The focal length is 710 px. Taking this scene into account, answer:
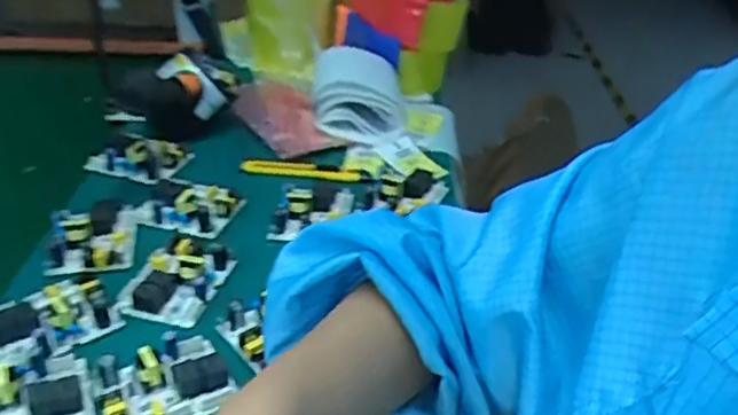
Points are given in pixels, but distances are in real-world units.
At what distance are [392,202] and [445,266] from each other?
0.243 m

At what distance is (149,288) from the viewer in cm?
52.8

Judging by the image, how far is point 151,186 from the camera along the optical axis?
69.3 centimetres

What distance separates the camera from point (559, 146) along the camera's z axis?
1.614m

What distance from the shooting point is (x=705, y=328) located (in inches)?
9.34

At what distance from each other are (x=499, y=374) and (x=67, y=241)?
36.8 centimetres

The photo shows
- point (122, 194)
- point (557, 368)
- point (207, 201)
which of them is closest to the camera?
point (557, 368)

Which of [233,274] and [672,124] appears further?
[233,274]

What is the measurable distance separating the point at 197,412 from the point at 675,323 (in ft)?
0.950

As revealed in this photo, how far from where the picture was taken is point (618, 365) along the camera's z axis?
310 millimetres

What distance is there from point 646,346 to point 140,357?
0.302 metres

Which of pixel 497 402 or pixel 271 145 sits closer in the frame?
pixel 497 402

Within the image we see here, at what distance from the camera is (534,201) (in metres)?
0.392

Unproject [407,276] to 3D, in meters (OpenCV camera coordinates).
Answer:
(0.021, 0.038, 0.389)

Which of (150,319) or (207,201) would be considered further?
(207,201)

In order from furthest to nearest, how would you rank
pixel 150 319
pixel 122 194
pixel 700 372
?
pixel 122 194
pixel 150 319
pixel 700 372

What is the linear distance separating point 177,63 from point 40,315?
36.3 centimetres

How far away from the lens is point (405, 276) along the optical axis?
0.388 m

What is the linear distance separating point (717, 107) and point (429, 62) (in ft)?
1.871

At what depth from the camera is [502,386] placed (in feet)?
1.344

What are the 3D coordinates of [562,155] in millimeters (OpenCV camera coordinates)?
(432, -117, 1594)

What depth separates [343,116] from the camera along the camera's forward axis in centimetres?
76.3

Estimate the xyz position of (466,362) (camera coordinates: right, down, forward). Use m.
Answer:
(0.054, 0.086, 0.396)
